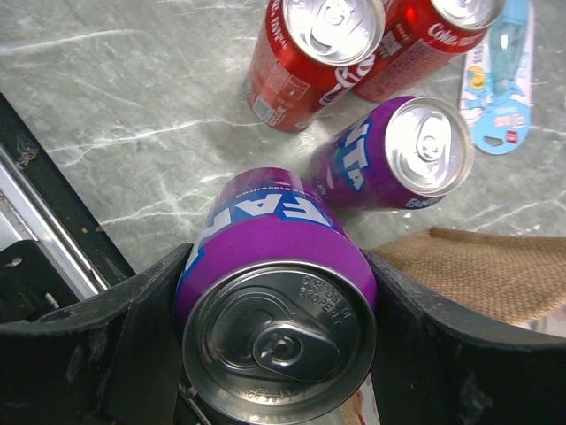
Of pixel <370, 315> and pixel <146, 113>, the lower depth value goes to pixel <370, 315>.
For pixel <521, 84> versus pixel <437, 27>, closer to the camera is pixel <437, 27>.
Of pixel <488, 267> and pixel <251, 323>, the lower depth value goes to pixel <251, 323>.
